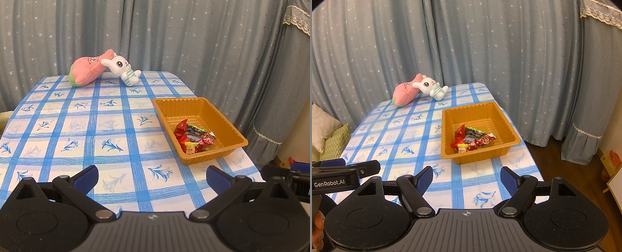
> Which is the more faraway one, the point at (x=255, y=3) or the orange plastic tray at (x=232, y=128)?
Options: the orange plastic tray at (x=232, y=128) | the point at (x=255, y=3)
the point at (x=255, y=3)
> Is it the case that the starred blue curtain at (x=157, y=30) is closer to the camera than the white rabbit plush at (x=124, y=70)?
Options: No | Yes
No
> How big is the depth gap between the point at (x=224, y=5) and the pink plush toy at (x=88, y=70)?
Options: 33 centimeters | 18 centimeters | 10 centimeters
18 centimeters
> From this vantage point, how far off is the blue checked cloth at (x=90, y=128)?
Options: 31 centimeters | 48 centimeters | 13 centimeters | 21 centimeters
48 centimeters
